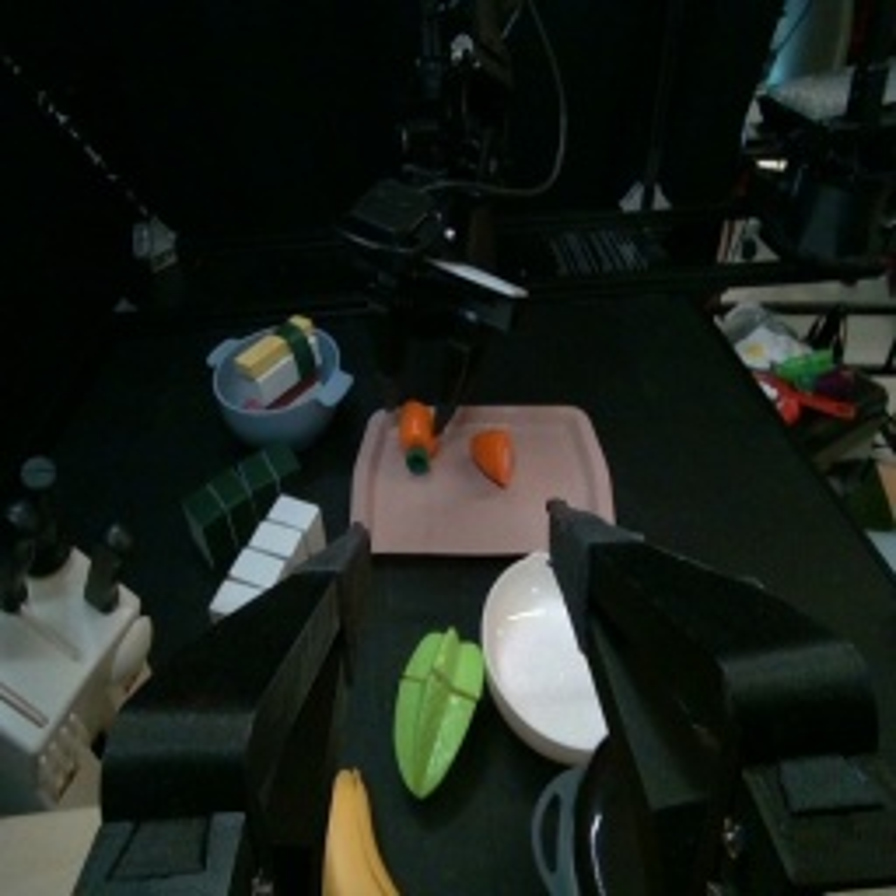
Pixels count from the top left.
depth of the green pod
(in inches) A rough figure will do.
roughly 13in
distance from the green pod @ (x=439, y=705) to the white bowl @ (x=551, y=649) (inches)? A rough figure will do.
roughly 4in
Estimate depth: the tray. (in inches) A rough figure will do.
roughly 19in
the green pod how wide
(in inches) A rough figure will do.
roughly 2in
How far into the scene is the white bowl, counting from the camera (inches)? A rough figure will do.
roughly 15in
